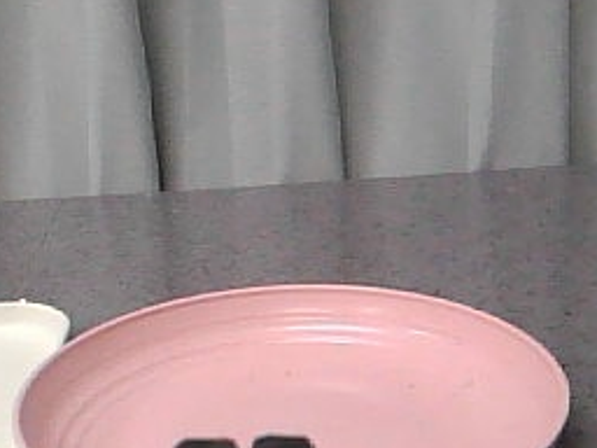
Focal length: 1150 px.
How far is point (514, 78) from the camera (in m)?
0.78
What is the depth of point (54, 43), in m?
0.78
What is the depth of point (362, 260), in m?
0.63
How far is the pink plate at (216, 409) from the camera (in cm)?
40.5
